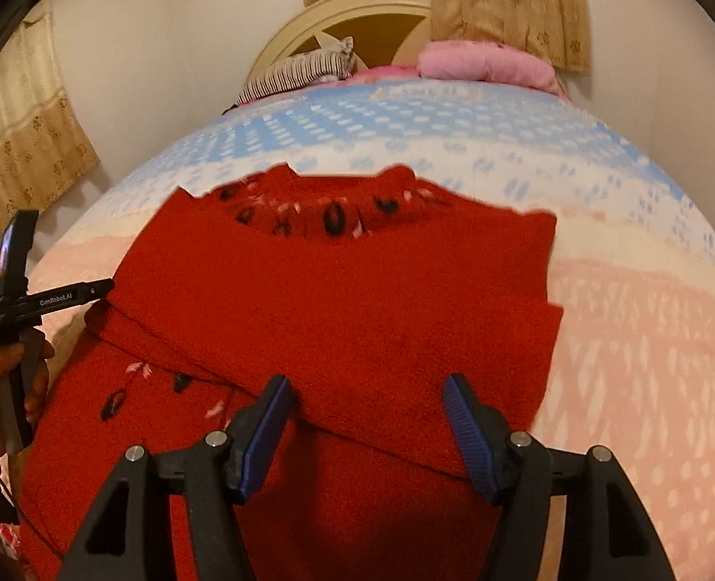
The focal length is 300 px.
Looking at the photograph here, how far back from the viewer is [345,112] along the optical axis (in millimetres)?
547

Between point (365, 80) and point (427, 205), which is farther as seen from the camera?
point (365, 80)

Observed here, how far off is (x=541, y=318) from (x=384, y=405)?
8.5 cm

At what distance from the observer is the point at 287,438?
0.383 feet

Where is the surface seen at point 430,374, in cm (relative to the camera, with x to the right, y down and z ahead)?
(3.1, 3.5, 11.9)

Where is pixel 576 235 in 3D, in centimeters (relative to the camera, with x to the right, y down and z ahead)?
(17.4, -4.6, 18.8)

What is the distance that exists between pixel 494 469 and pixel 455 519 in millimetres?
44

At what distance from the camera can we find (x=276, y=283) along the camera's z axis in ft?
0.58

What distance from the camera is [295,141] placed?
44.5cm

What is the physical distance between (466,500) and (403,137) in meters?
0.41

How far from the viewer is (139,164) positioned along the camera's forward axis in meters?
1.41

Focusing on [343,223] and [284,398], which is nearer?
[284,398]

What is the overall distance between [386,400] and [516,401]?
0.06m

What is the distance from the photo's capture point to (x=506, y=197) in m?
0.23

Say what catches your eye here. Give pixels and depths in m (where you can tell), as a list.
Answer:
- cream headboard (363, 12)
- pink pillow (484, 63): 0.749 m
- striped pillow (304, 67): 1.135 m
- small red knitted sweater (353, 302): 0.154 m

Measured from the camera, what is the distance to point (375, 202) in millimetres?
218

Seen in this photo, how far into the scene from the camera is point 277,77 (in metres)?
1.17

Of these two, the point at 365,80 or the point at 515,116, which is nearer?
the point at 515,116
